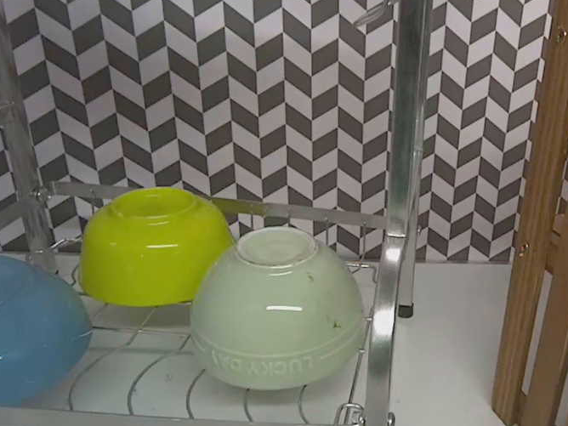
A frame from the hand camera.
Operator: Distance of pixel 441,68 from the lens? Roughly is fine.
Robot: roughly 541 mm
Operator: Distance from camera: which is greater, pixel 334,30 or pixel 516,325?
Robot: pixel 334,30
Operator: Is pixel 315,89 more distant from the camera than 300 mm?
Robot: yes
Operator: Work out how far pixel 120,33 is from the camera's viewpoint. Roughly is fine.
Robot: roughly 581 mm
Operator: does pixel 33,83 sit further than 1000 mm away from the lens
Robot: no
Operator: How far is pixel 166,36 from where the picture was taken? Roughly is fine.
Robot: roughly 576 mm
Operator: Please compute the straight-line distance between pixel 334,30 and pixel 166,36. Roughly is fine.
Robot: roughly 154 mm
